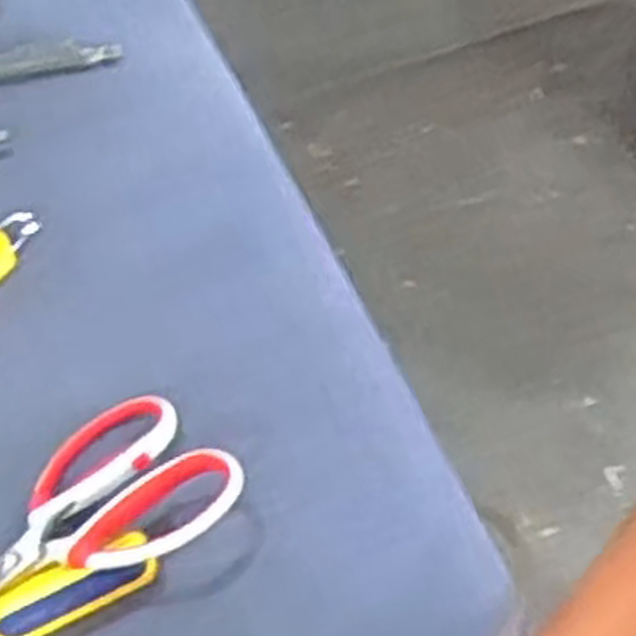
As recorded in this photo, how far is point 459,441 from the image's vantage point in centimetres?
144.6

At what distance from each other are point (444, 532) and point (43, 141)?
1.180 feet

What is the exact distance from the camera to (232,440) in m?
0.601

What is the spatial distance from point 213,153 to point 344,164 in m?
1.013

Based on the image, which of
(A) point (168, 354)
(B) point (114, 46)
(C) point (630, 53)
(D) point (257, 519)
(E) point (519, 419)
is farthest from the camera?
(C) point (630, 53)

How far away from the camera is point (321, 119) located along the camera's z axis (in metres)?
1.817

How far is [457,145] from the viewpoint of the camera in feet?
5.784

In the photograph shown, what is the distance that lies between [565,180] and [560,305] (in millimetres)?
225

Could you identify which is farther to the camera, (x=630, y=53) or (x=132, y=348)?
(x=630, y=53)

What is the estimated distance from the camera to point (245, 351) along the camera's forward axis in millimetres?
657

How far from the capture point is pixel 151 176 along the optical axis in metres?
0.730

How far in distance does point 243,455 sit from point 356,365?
10.1cm

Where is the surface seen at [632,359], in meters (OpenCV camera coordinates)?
(0.422, 0.056, 1.542)

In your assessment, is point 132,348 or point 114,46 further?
point 114,46

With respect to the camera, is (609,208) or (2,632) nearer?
(2,632)

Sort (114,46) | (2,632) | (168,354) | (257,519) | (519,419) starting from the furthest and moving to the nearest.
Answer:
(519,419) > (114,46) > (168,354) > (257,519) > (2,632)

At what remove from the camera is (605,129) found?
1786 mm

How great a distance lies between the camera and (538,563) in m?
1.347

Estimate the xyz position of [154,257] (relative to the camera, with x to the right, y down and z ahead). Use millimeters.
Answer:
(-103, -38, 697)

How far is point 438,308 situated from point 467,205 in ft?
0.658

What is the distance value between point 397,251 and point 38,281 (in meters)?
1.015

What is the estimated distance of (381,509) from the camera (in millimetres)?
598

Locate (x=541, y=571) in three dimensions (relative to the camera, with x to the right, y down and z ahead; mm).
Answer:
(264, 301, 1339)
